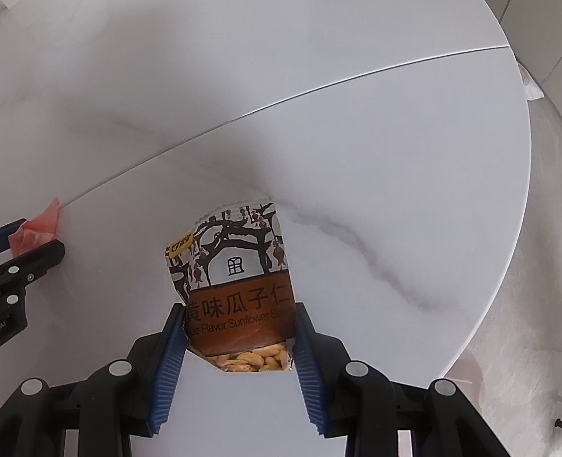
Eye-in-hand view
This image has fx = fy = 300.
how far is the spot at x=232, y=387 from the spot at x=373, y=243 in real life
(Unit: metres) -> about 0.113 m
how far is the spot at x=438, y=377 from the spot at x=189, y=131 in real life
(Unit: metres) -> about 0.224 m
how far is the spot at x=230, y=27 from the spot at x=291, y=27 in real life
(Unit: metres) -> about 0.053 m
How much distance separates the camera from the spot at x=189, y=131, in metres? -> about 0.194 m
